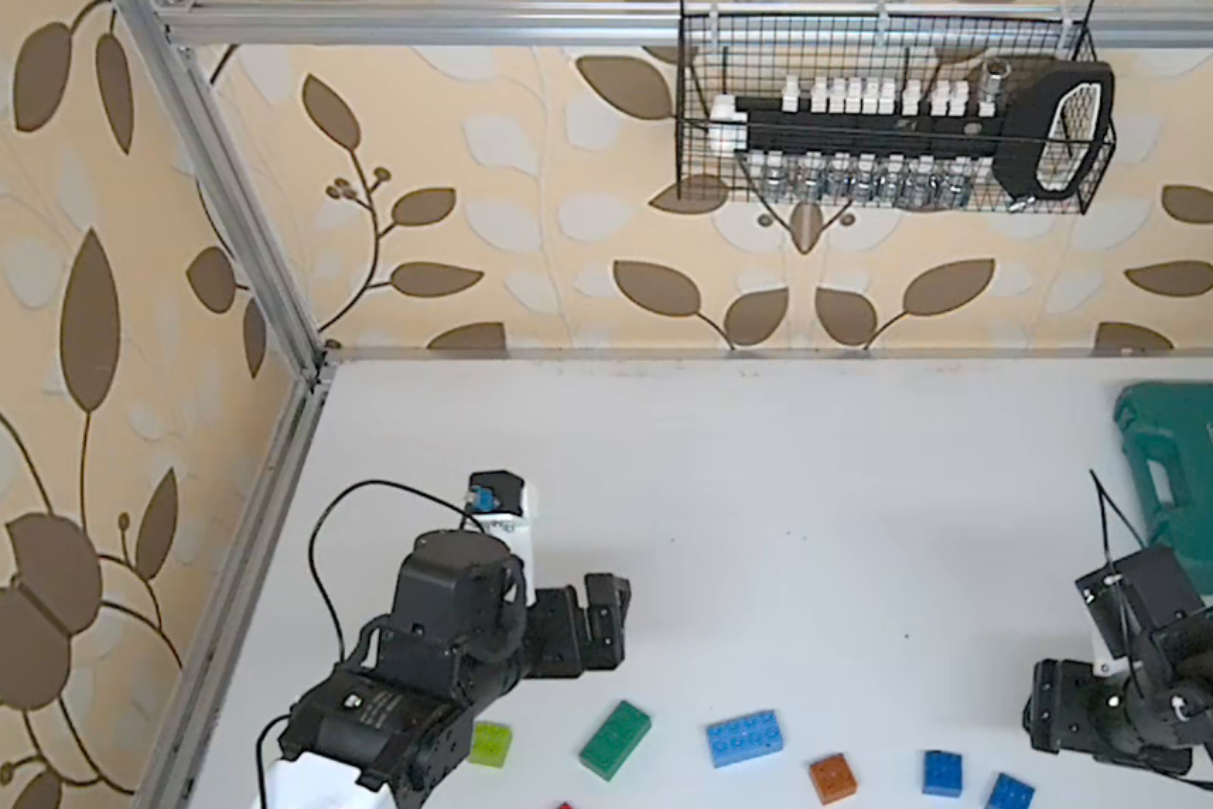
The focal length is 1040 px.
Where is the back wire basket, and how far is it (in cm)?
(742, 31), 92.4 cm
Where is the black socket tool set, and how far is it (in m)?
(1017, 130), 0.849 m
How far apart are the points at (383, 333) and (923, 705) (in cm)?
76.3
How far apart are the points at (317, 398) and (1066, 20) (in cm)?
89.5
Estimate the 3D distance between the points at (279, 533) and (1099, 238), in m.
0.932
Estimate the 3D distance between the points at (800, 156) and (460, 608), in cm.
47.9
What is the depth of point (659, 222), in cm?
111.3
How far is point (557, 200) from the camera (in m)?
1.098
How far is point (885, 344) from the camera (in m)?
1.271
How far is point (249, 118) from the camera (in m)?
1.028
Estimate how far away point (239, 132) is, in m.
1.043
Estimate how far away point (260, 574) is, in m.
1.055
